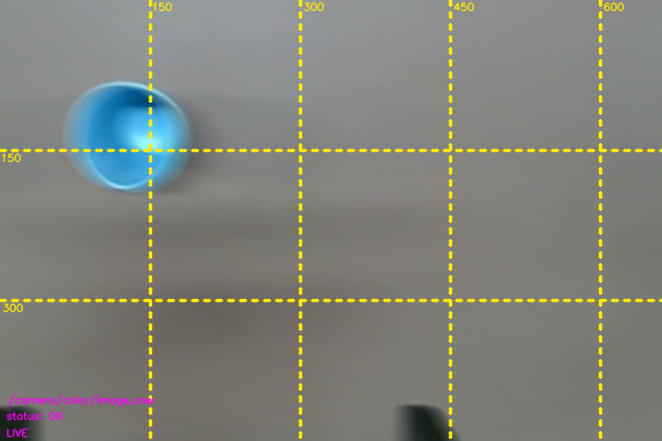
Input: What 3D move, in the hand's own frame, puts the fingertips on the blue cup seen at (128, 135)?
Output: left: 109 millimetres, up: 70 millimetres and forward: 402 millimetres
